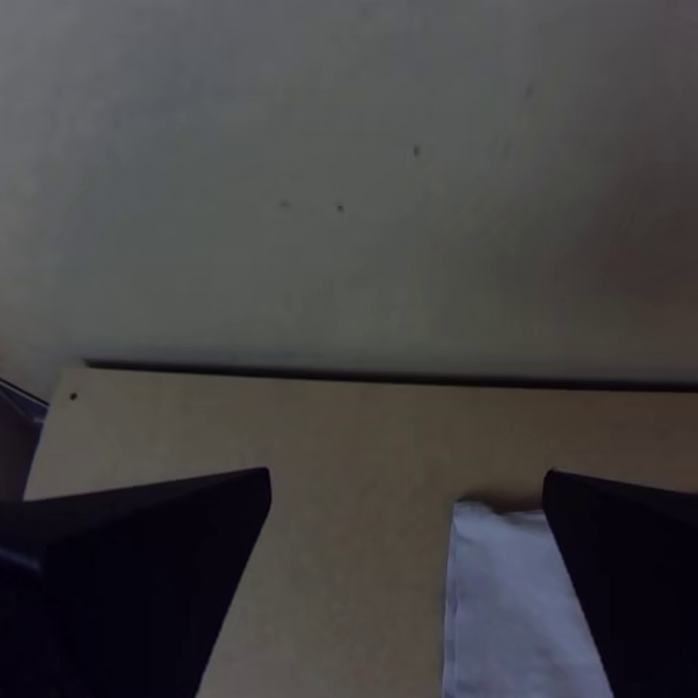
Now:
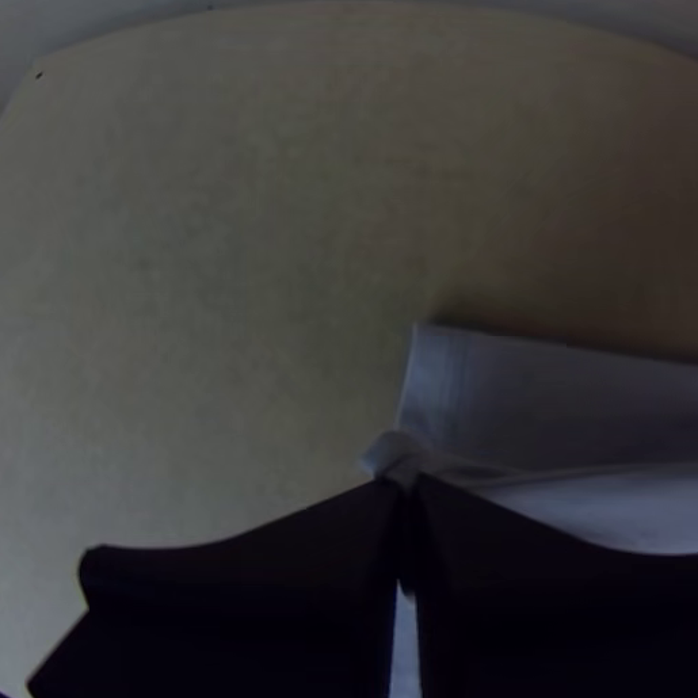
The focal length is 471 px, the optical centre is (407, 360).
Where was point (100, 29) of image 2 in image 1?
[123, 351]
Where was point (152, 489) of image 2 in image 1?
out of view
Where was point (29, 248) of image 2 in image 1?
hidden
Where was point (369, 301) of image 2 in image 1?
[401, 691]
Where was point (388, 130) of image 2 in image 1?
[405, 547]
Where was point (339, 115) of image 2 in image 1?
[365, 531]
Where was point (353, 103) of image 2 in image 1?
[375, 517]
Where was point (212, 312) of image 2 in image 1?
[286, 695]
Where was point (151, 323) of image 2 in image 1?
[237, 696]
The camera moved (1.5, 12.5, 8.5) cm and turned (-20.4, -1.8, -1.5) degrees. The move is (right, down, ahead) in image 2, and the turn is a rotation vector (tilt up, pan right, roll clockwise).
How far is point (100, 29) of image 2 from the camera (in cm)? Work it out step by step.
In image 1: (123, 351)
Lens distortion: too large to triangulate
Estimated depth ≈ 23.2 cm
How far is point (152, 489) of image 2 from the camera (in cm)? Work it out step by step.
In image 1: out of view, so can't triangulate
Estimated depth ≈ 16.6 cm
